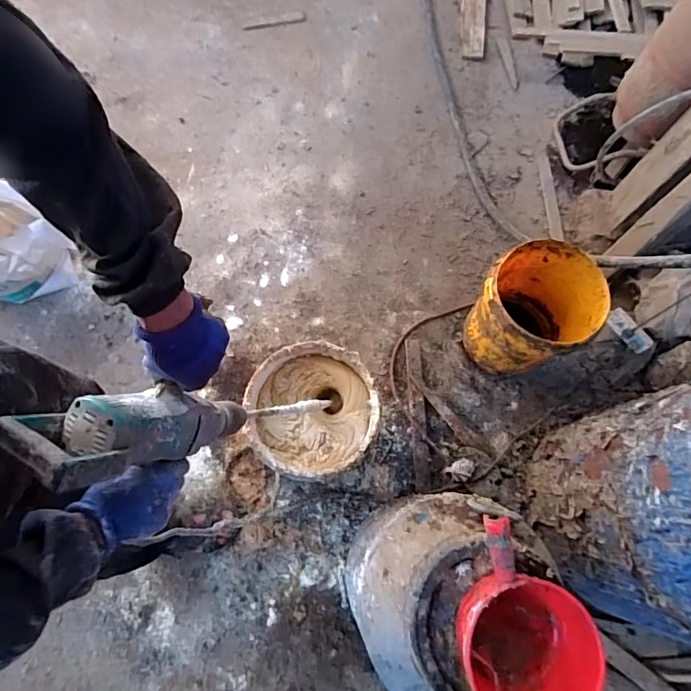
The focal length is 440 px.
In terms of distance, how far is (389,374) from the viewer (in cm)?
138.3

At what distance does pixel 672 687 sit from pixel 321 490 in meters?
1.010

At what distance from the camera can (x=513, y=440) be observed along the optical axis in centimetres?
133.0

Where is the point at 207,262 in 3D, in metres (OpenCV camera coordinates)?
(-0.456, -0.275, 1.465)

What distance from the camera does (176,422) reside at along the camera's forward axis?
52.7 cm

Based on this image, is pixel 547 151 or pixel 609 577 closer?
pixel 609 577

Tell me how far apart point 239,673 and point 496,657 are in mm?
727

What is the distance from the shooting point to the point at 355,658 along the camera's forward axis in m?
1.121

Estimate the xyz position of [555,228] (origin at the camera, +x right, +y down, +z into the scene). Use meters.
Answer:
(0.747, -0.414, 1.577)

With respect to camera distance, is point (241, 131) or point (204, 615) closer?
point (204, 615)

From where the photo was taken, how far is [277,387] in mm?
1065

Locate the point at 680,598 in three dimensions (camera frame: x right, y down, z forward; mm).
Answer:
(591, 448, 777)

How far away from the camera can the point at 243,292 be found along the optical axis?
4.764ft

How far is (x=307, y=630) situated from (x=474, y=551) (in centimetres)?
67.4

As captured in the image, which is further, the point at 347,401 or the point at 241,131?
the point at 241,131

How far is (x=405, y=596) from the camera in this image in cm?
72.8

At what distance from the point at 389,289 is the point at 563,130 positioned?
0.958m

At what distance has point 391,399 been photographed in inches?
53.46

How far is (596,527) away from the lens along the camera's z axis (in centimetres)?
95.7

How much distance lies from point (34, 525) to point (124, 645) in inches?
35.29

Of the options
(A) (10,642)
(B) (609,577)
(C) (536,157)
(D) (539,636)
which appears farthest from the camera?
(C) (536,157)

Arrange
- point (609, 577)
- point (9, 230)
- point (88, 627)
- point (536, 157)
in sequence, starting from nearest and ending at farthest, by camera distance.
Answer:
point (609, 577) < point (88, 627) < point (9, 230) < point (536, 157)

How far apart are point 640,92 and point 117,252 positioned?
1.665 metres
